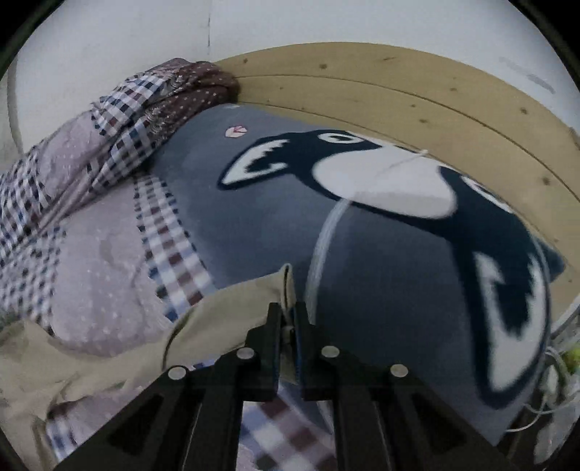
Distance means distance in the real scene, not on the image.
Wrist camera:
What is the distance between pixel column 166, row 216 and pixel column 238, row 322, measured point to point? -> 41.9 cm
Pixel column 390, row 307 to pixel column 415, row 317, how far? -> 1.9 cm
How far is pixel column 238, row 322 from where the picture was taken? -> 13.8 cm
